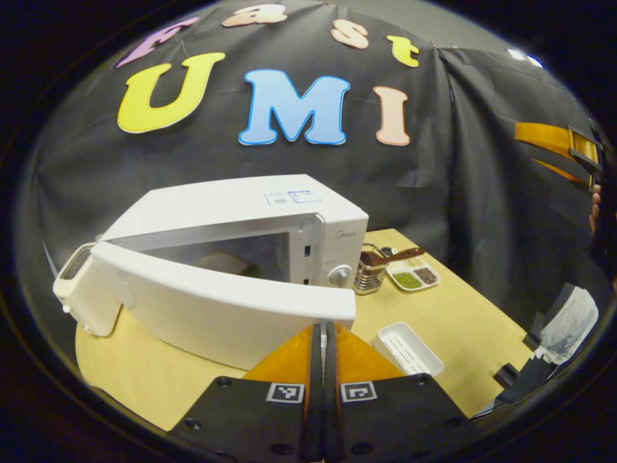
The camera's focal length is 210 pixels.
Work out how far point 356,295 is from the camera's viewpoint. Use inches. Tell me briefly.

Its depth is about 19.8 inches.

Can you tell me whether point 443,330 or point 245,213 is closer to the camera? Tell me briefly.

It looks like point 245,213 is nearer.

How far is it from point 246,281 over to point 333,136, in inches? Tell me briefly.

About 27.1 inches apart.

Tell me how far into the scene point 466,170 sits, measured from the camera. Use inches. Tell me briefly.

Maybe 27.9 inches.

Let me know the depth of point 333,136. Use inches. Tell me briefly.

That's 26.3 inches.

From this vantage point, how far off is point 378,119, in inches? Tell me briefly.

Point 378,119 sits about 25.7 inches away.

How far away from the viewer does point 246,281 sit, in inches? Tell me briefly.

6.0 inches.

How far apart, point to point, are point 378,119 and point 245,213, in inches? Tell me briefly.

About 27.2 inches apart.

